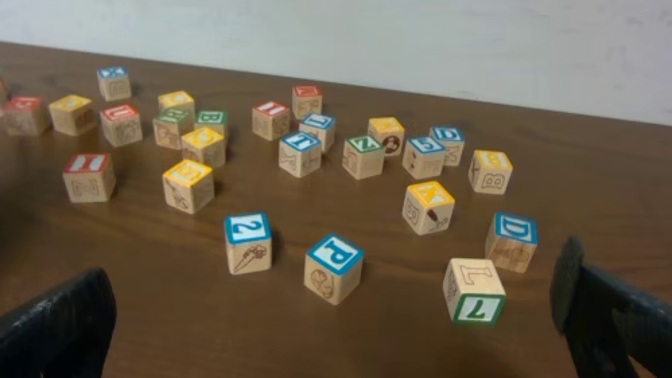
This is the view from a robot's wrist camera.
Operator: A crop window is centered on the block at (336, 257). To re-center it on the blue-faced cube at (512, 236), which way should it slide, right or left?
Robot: right
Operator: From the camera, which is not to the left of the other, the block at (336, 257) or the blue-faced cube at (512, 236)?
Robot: the blue-faced cube
